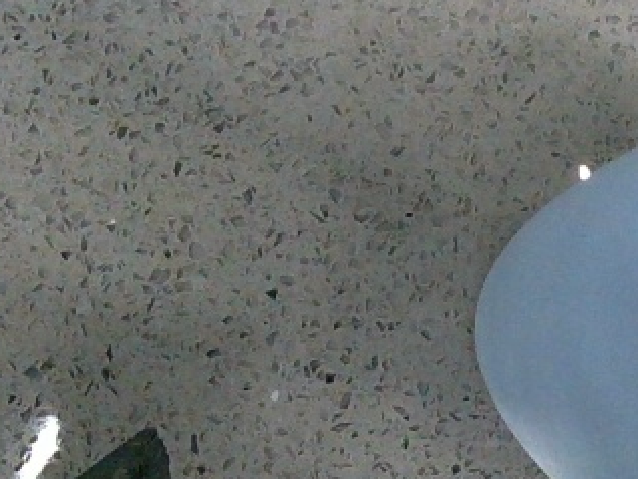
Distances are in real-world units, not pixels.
distance from pixel <151, 206> to pixel <610, 280> is roughly 4.2 inches
Of pixel <610, 280> and pixel <288, 19>, the camera is farther from pixel <288, 19>.
From where the picture was taken, pixel <268, 123> is about 6.9 inches away.
The range from the camera to pixel <580, 105> is 7.3 inches.
Pixel <331, 357> sits 6.8 inches from the camera.
A straight line from pixel <331, 357> to pixel <268, 123> would be 2.0 inches long.
Along the camera's viewing axis, pixel <151, 206> is 6.7 inches out.
